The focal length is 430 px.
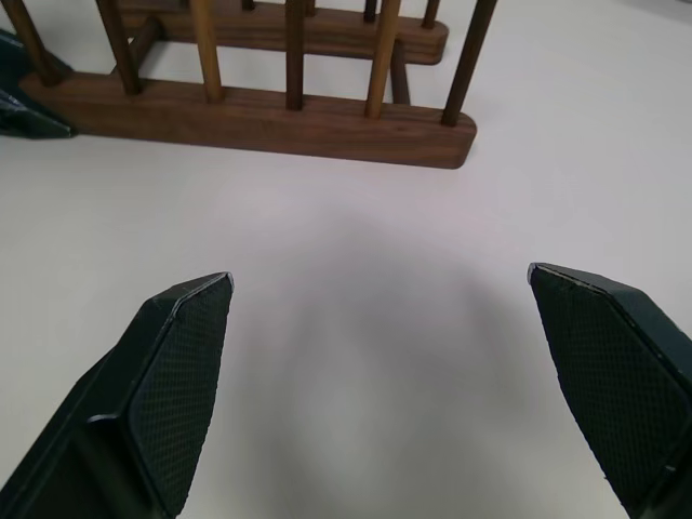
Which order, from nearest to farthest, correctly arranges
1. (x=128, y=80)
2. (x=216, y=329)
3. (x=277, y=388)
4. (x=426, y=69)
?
(x=216, y=329) → (x=277, y=388) → (x=128, y=80) → (x=426, y=69)

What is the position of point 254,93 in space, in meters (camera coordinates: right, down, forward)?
(-0.042, -0.081, 0.209)

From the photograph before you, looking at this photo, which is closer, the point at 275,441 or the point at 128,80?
the point at 275,441

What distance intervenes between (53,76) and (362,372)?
19.5 centimetres

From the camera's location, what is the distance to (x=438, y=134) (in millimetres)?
197

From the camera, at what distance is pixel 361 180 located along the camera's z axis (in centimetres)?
20.3

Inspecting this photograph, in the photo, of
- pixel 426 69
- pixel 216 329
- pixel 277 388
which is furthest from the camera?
pixel 426 69

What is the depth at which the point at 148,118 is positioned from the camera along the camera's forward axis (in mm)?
201

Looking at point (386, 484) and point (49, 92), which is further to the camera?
point (49, 92)

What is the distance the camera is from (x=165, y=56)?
10.01 inches

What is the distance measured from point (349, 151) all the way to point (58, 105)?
0.138 metres

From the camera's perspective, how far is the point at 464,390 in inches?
5.25

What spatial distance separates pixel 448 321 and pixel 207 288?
9.3 centimetres

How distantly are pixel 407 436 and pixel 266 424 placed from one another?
0.042 meters

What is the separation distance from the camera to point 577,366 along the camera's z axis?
0.082 meters

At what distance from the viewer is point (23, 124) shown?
0.649 feet

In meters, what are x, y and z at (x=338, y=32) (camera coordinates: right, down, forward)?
(-0.001, -0.141, 0.266)

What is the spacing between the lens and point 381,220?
0.187 meters

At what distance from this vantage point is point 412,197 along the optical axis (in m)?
0.197

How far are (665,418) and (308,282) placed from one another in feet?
0.384

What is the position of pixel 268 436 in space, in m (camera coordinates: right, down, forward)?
(-0.021, 0.052, 0.125)
